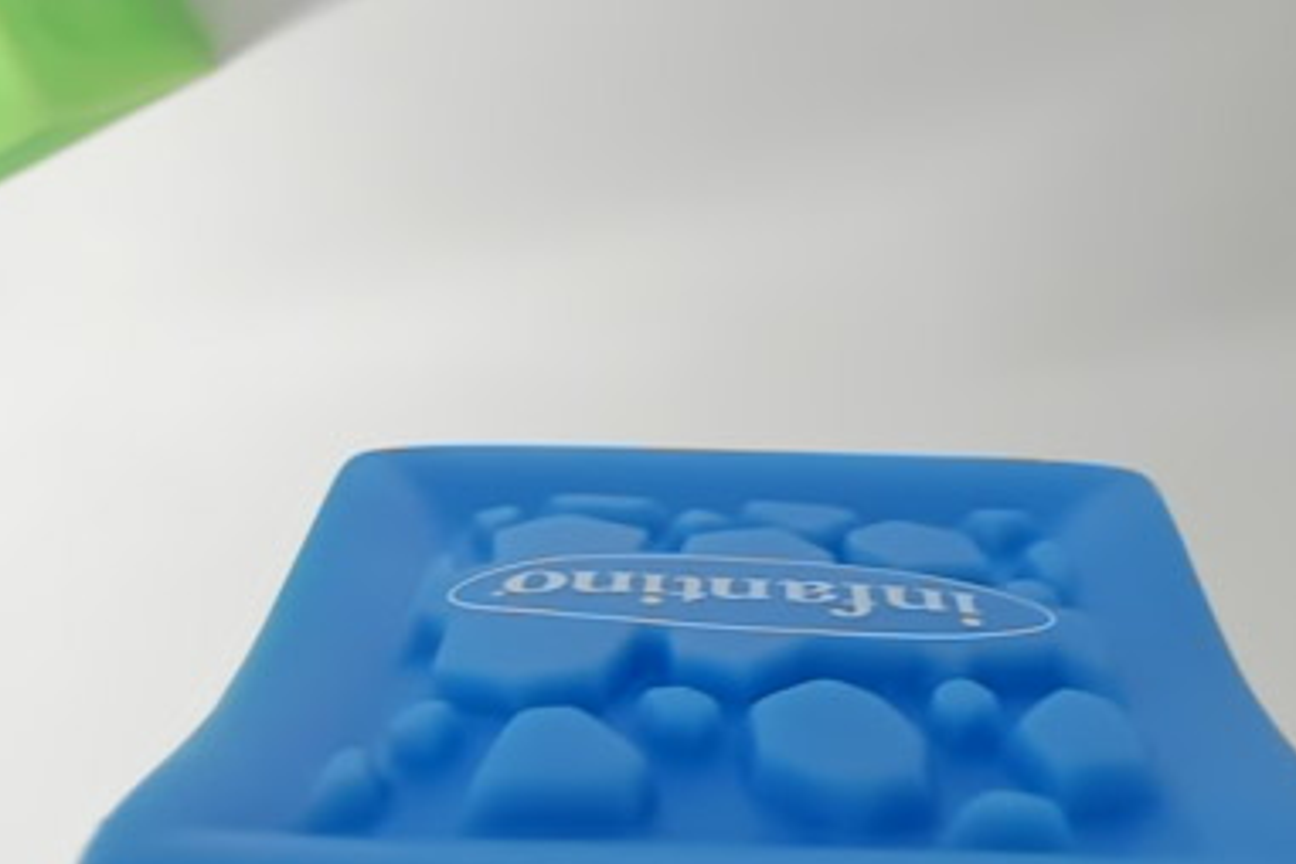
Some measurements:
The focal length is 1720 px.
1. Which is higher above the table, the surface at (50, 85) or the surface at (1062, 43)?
surface at (50, 85)
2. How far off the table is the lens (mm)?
227
